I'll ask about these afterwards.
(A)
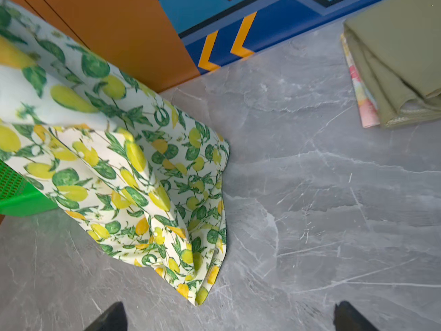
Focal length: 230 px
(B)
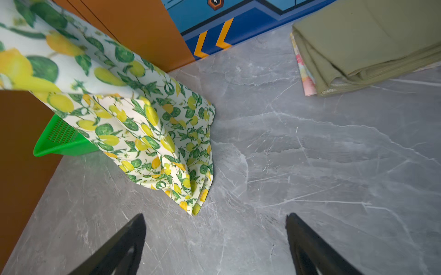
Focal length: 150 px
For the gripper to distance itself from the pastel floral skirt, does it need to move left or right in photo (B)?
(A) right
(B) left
A

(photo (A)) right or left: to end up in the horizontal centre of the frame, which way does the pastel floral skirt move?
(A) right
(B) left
A

